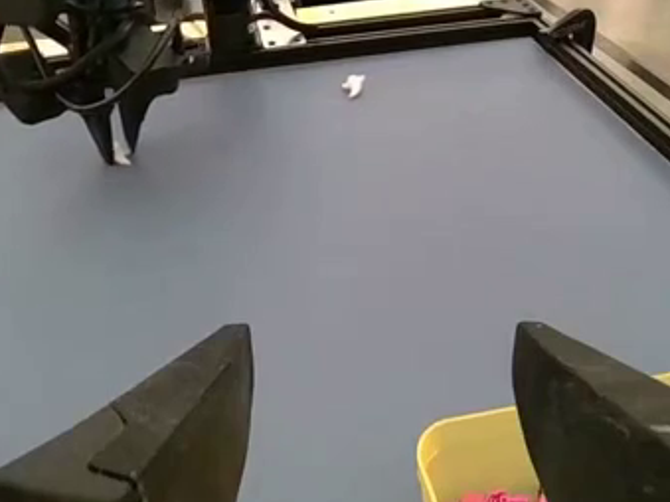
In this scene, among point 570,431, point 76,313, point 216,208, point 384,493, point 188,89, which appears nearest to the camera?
point 570,431

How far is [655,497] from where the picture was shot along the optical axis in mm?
70

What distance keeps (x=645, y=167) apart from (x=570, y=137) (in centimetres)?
7.2

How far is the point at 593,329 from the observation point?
41.7 cm

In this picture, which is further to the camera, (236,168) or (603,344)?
(236,168)

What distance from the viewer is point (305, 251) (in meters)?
0.489

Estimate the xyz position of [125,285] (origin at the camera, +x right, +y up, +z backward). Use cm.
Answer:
(-15.5, -2.5, -47.2)

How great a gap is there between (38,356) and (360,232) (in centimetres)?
24.7

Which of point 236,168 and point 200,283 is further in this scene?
point 236,168

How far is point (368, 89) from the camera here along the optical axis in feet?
2.267

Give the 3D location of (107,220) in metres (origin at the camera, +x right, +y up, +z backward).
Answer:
(-0.190, 0.026, -0.535)

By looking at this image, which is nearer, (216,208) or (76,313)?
(76,313)

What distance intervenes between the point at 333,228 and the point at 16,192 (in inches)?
11.61

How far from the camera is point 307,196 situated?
54.5cm

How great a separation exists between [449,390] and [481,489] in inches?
2.90

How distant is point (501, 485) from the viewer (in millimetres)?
322

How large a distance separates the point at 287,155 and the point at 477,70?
0.844 ft

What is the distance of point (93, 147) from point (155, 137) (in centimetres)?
6.0

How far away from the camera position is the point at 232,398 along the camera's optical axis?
0.086 m

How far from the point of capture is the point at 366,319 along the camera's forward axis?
17.06 inches

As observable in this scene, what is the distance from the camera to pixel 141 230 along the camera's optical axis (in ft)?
1.714

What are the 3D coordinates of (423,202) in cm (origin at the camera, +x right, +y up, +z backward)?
(7.3, 4.0, -53.1)

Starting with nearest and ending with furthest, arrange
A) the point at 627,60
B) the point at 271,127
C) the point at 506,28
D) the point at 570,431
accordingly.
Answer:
the point at 570,431, the point at 271,127, the point at 506,28, the point at 627,60
